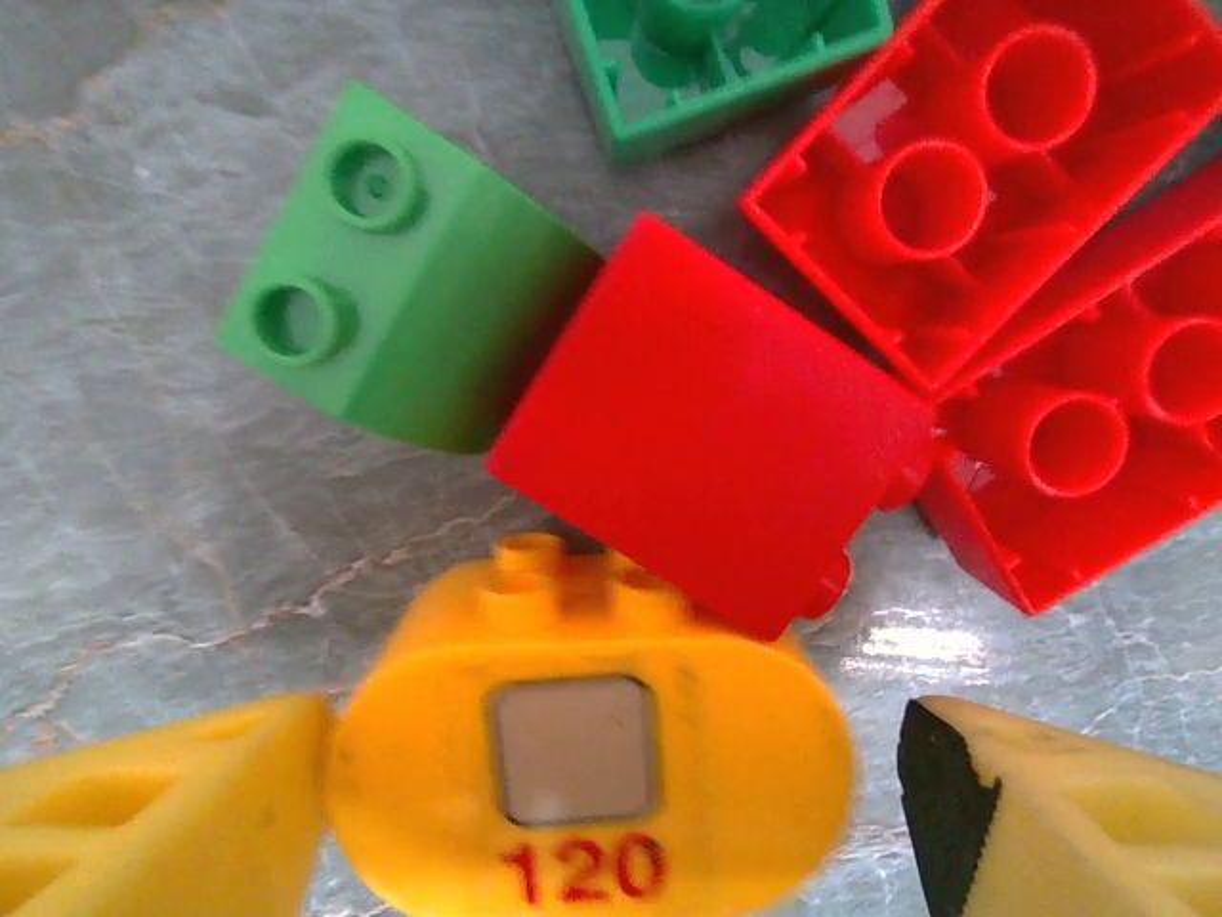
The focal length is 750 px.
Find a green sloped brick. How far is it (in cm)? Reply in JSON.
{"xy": [392, 295], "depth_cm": 7.9}
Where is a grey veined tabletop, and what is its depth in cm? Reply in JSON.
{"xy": [155, 518], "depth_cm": 11.3}
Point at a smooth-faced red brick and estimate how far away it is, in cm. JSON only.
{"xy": [697, 449], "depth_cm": 8.0}
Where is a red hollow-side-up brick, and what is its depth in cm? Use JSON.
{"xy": [955, 172], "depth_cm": 8.4}
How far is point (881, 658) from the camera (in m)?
0.119
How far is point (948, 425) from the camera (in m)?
0.099
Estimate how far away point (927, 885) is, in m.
0.086
